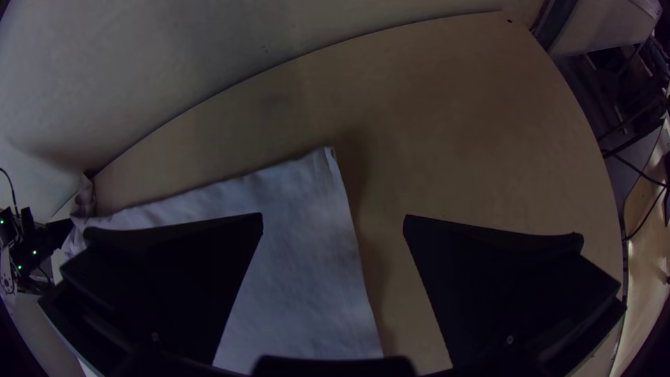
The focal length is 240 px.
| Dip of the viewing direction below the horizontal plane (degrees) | 75° |
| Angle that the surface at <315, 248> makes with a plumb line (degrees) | 85° |
